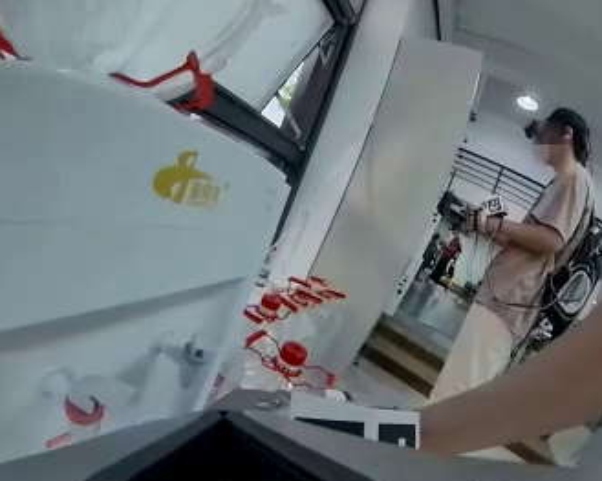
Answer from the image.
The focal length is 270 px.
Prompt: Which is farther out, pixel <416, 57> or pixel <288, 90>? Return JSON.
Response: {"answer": "pixel <288, 90>"}

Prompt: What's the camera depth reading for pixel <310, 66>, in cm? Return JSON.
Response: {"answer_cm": 150}

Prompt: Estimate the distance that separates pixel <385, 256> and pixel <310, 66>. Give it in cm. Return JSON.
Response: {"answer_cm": 112}

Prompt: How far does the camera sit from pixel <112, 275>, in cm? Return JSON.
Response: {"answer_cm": 11}

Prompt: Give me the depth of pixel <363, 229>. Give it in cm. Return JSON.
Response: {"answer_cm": 140}

